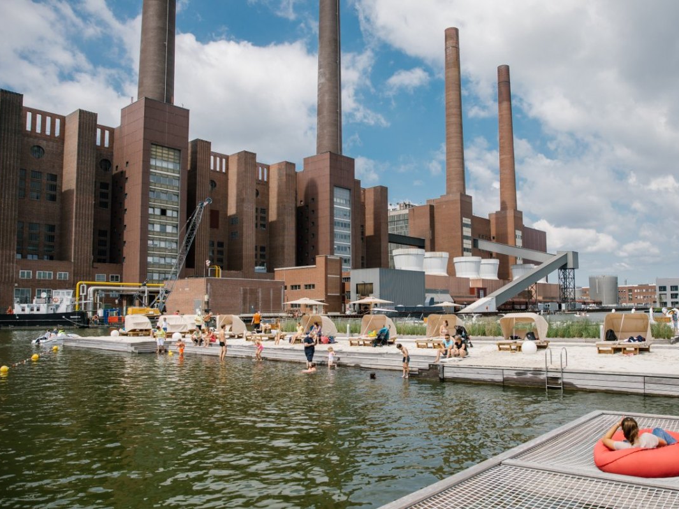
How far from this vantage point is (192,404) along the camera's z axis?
15789mm

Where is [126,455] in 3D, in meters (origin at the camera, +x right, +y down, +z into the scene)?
(-4.12, 3.89, 10.64)

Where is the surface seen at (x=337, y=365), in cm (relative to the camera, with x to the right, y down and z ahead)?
(-8, 498, 2434)

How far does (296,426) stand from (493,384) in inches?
324

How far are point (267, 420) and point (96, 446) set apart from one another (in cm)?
389

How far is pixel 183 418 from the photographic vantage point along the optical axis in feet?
45.7

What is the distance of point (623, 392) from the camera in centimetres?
1564

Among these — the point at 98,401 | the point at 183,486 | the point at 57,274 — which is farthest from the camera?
the point at 57,274

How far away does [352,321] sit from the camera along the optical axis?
6392 cm

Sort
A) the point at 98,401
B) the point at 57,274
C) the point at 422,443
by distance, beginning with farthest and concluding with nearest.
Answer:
the point at 57,274 > the point at 98,401 > the point at 422,443

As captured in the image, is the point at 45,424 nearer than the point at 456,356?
Yes

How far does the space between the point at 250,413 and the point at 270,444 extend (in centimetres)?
338

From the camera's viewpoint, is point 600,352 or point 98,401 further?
point 600,352

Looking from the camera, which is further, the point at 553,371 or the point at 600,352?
the point at 600,352

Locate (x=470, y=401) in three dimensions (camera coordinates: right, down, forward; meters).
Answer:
(3.76, 4.24, 15.48)

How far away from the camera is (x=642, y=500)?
248 inches

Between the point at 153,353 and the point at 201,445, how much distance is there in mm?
23534

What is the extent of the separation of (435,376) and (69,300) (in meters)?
59.6

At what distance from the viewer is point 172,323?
40.7 metres

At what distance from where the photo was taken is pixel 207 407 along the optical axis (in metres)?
15.3

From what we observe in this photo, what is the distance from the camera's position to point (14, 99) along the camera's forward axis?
78.4 meters

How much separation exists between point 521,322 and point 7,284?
237 feet

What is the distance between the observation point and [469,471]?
24.3 ft
